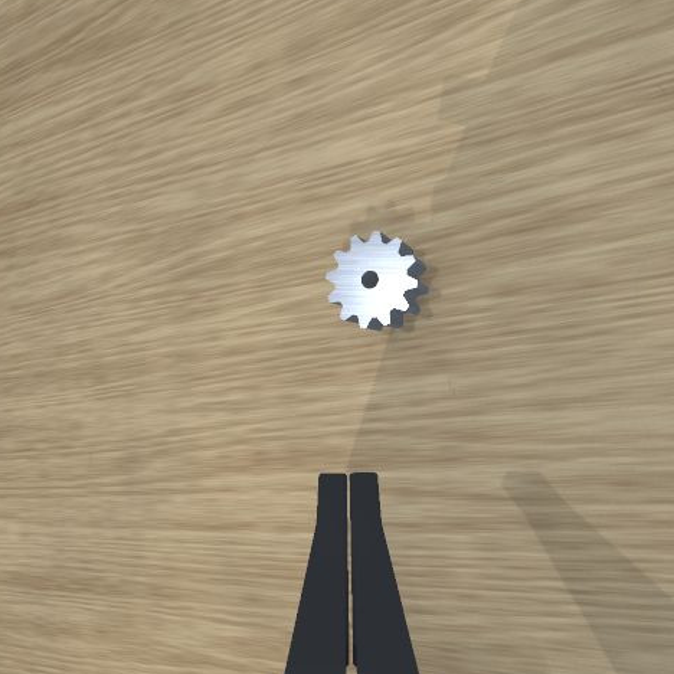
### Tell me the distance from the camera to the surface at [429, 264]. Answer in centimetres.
20.9 cm from the camera.

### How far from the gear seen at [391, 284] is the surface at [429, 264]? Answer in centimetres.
It comes to 2.5 cm.

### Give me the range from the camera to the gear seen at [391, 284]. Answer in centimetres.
Depth: 19.5 cm.

